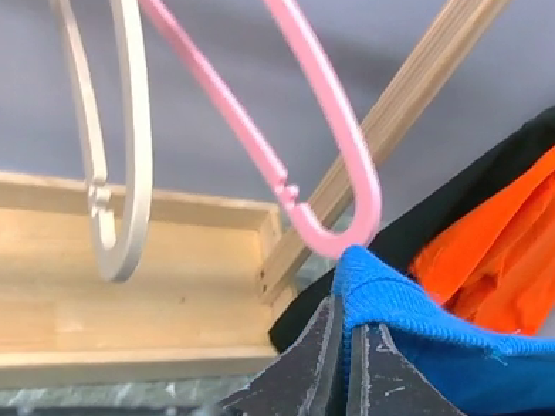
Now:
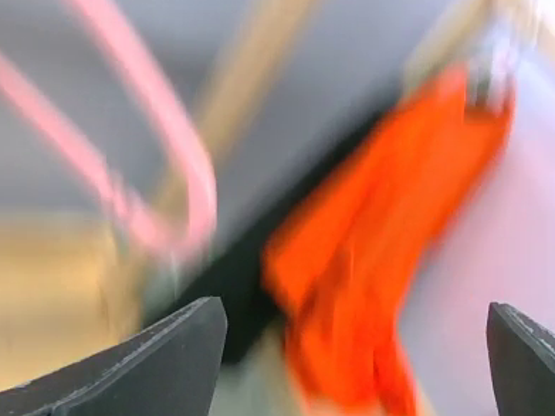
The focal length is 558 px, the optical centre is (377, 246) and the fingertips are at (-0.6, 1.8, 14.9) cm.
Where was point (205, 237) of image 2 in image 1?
[367, 243]
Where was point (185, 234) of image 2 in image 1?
[349, 239]
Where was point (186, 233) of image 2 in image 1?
[350, 238]
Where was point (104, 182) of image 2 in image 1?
[273, 177]
